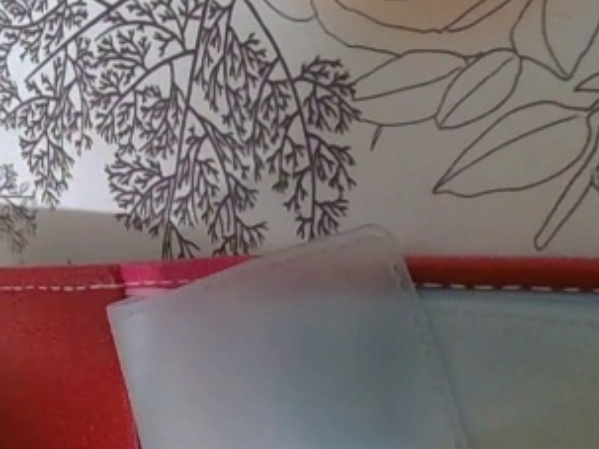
Give me the depth of the surface at x=477, y=84. (in centimetres)
It's about 8.4 centimeters away.
Is the distance from the camera to the surface at x=499, y=115 smaller than the distance from the camera to the surface at x=133, y=266?
Yes.
Would the surface at x=129, y=145 be farther from the viewpoint than the surface at x=447, y=426?
Yes.
Estimate depth: the surface at x=256, y=392. (in centimetres)
Its depth is about 9.9 centimeters.
If I'm looking through this camera, how far away is the surface at x=297, y=186? (in centimetres)
Estimated at 10.1 centimeters.
Estimate the distance that separates the surface at x=297, y=186 and the surface at x=129, y=145. (in centimetres)
Around 3.2 centimeters, point to point.
